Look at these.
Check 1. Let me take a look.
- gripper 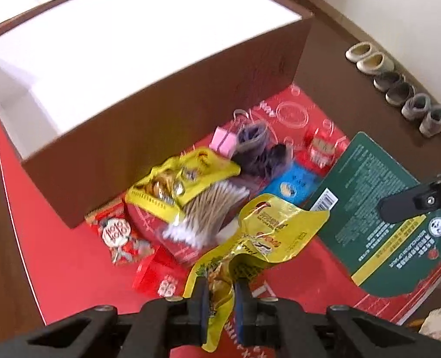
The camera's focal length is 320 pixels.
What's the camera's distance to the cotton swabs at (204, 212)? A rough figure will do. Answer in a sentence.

In this image, the depth of the cotton swabs at (204, 212) is roughly 285 millimeters.

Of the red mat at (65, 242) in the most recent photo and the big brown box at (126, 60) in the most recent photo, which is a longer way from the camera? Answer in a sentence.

Of the red mat at (65, 242) in the most recent photo and the big brown box at (126, 60) in the most recent photo, the one farther from the camera is the big brown box.

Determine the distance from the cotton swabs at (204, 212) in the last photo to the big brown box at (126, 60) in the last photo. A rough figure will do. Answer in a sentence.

The distance separating the cotton swabs at (204, 212) in the last photo and the big brown box at (126, 60) in the last photo is roughly 262 millimeters.

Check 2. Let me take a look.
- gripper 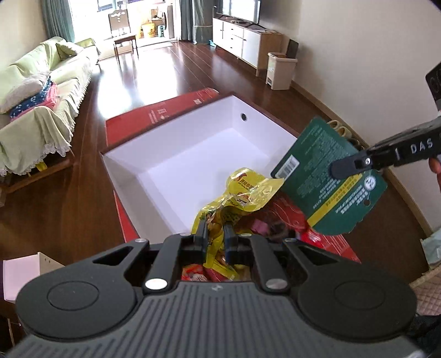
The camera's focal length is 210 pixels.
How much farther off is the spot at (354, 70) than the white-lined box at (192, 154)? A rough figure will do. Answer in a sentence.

The offset in depth of the spot at (354, 70) relative to the white-lined box at (192, 154) is 773 millimeters.

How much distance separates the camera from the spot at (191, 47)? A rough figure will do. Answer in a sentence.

Judging by eye, the spot at (191, 47) is 3006 millimeters from the camera.

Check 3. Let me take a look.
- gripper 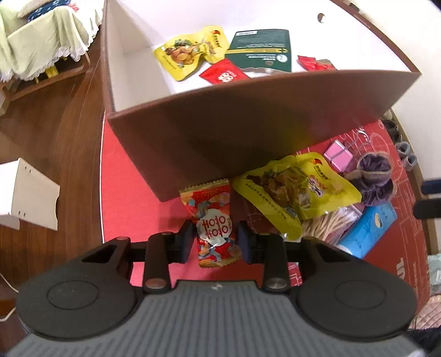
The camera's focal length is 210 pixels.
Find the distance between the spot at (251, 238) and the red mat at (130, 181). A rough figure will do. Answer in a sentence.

Measured point to point, the spot at (251, 238) and the red mat at (130, 181) are 125 millimeters apart.

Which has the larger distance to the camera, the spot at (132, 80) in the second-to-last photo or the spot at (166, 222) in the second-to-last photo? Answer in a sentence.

Given the spot at (132, 80) in the second-to-last photo and the spot at (166, 222) in the second-to-last photo, the farther one from the lens is the spot at (132, 80) in the second-to-last photo.

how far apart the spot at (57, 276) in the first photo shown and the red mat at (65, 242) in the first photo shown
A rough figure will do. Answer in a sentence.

Measured point to point, the spot at (57, 276) in the first photo shown and the red mat at (65, 242) in the first photo shown are 35 millimeters apart.

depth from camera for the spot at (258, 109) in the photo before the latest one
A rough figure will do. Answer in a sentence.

The distance between the lens and the spot at (258, 109) in the photo before the latest one is 425 millimeters.

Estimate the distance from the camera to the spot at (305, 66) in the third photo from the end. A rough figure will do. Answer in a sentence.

The spot at (305, 66) in the third photo from the end is at a depth of 1506 millimeters.

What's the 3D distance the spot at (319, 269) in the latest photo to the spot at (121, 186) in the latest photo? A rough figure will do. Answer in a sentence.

A string stretched from the spot at (319, 269) in the latest photo to the spot at (121, 186) in the latest photo would measure 169 millimeters.

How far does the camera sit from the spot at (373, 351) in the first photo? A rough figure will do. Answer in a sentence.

The spot at (373, 351) in the first photo appears at a camera distance of 61 millimeters.

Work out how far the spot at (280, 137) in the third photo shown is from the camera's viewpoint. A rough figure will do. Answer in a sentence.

The spot at (280, 137) in the third photo shown appears at a camera distance of 139 millimeters.

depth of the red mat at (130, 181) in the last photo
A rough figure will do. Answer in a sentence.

Relative to the camera, the red mat at (130, 181) in the last photo sits at a depth of 176 millimeters.

